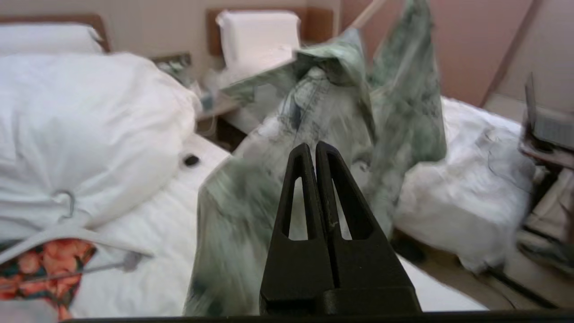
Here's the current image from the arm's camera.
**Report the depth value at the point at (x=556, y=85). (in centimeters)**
It's about 262.4 centimeters away.

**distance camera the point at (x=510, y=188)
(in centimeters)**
Roughly 119.9 centimeters from the viewpoint.

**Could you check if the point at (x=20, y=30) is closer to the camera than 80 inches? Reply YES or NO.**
YES

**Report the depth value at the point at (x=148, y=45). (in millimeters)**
1777 millimeters, roughly.

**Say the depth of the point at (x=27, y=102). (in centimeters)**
78.3 centimeters or so.

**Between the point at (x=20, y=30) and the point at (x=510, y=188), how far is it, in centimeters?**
Approximately 212.7 centimeters.

